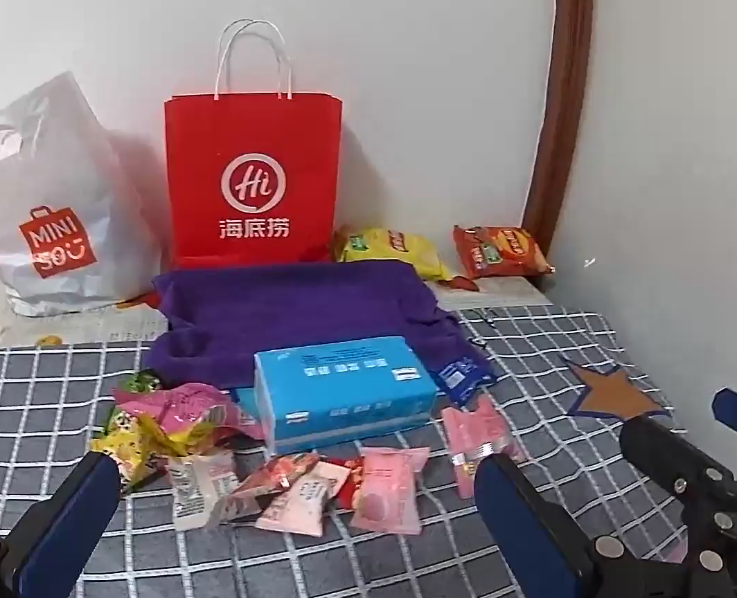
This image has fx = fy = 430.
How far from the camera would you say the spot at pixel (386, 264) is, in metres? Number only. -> 0.641
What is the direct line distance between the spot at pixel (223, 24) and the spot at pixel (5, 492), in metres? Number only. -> 0.635
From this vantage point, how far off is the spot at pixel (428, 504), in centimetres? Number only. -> 32.4
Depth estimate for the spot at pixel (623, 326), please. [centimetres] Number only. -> 67.9
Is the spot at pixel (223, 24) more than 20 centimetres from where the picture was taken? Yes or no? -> yes
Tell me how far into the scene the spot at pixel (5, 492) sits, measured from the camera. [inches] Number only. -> 9.5
